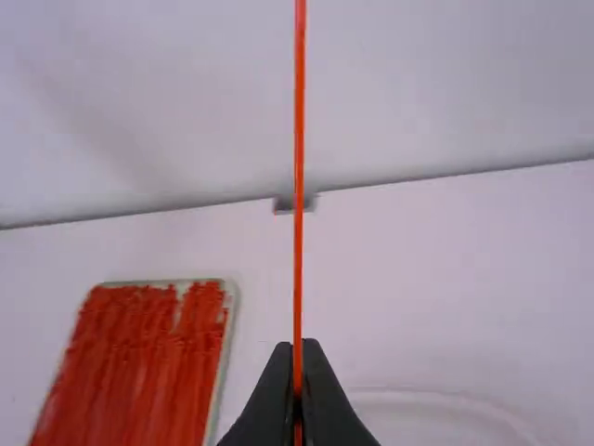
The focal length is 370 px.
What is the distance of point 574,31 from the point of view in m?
0.31

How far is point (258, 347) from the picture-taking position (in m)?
0.43

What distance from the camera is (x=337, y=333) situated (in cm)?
40.8

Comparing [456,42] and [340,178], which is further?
[340,178]

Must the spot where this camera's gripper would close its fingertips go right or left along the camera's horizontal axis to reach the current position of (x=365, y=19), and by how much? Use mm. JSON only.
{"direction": "right", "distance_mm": 59}

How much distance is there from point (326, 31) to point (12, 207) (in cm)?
70.8

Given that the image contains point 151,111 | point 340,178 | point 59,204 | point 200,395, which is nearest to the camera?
point 200,395

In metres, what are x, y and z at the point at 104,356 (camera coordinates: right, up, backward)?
(-0.260, -0.173, -0.485)

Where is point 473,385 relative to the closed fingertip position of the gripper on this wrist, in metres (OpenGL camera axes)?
(0.164, -0.113, -0.243)

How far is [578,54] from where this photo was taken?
1.067ft

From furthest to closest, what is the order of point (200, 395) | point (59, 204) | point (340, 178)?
point (59, 204), point (340, 178), point (200, 395)

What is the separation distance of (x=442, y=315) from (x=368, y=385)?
0.10 m

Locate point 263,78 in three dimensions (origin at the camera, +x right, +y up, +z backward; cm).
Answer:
(-3.7, 15.8, -38.6)

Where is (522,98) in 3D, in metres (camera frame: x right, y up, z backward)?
(0.231, 0.132, -0.371)

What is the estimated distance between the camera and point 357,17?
0.32 metres

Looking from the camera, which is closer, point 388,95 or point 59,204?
point 388,95

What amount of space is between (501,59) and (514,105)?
62mm

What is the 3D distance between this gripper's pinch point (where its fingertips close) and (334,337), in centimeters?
32.7

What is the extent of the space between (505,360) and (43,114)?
0.61 m

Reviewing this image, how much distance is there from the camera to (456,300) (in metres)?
0.38

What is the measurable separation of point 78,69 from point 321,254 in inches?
13.86

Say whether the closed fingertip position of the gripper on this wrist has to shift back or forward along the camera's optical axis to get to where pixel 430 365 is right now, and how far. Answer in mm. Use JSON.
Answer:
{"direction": "forward", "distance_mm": 265}

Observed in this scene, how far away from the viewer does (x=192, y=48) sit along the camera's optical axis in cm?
36.3

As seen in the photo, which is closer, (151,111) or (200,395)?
(200,395)

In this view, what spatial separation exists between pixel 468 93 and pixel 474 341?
0.824 ft

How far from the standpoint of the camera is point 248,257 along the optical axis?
503mm

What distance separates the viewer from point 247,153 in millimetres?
493
